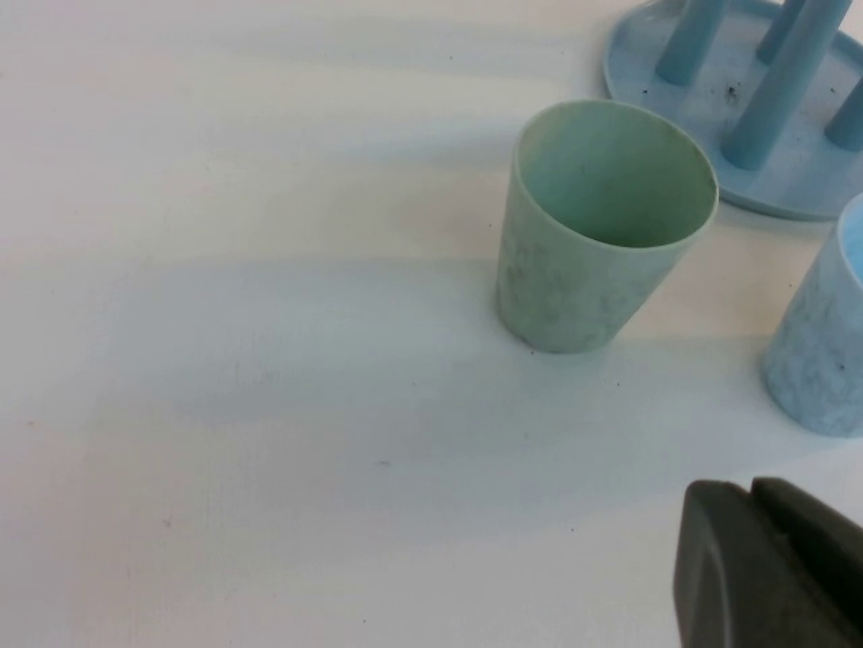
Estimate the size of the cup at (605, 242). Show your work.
Physical size ≈ 10.4 cm
Edges: (590, 349), (626, 105)
Apparent size = √((626 − 590)² + (349 − 105)²) = 247 px
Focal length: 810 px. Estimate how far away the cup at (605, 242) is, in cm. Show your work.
Distance from the camera = focal length × physical size / apparent size = 810 × 10.4 / 247 = 34.1 cm
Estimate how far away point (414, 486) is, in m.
0.32
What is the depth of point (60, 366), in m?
0.33
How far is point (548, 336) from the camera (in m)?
0.35
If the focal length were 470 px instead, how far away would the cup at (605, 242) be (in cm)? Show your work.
Distance from the camera = focal length × physical size / apparent size = 470 × 10.4 / 247 = 19.8 cm
